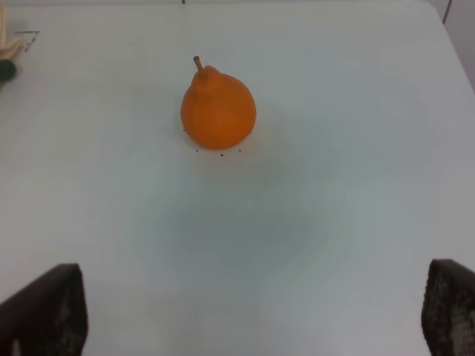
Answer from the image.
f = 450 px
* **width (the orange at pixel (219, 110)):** 0.076 m
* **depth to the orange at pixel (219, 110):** 0.440 m
